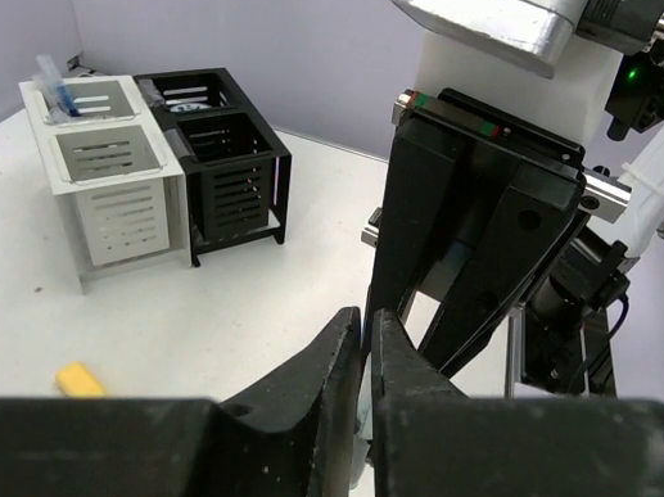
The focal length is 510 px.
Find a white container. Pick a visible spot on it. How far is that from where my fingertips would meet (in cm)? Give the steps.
Where the fingertips would meet: at (366, 319), depth ≈ 14.9 cm
White container: at (113, 158), depth ≈ 50.9 cm
Forward = object depth - fingertip depth = 50.9 - 14.9 = 36.0 cm
Right of the fingertips ≈ -27.1 cm
Down from the fingertips ≈ -12.3 cm
Straight-line distance = √(forward² + right² + down²) = √(36.0² + (-27.1)² + (-12.3)²) = 46.7 cm
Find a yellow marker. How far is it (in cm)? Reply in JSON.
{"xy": [76, 380], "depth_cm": 42.4}
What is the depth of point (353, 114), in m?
0.797
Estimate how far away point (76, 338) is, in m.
0.468
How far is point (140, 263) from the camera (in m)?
0.534
